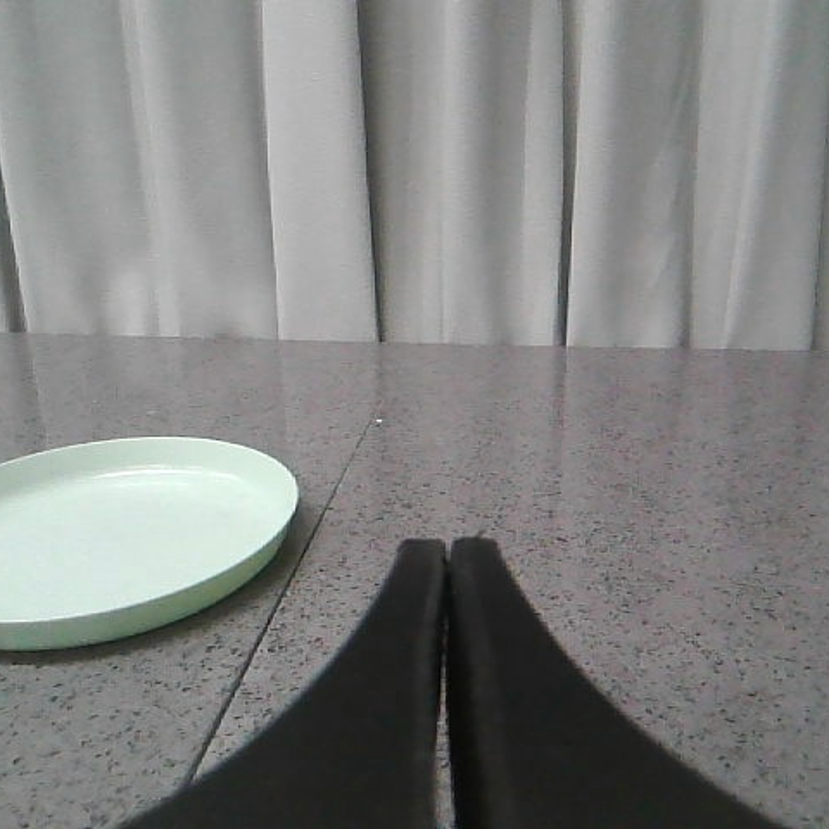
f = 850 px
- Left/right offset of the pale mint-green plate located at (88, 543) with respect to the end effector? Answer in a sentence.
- I need to move sideways to line up with the pale mint-green plate located at (88, 543), and the move is 173 millimetres to the left.
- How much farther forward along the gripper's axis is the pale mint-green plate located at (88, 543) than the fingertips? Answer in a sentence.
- Looking down the gripper's axis, the fingertips are behind the pale mint-green plate located at (88, 543) by 260 millimetres.
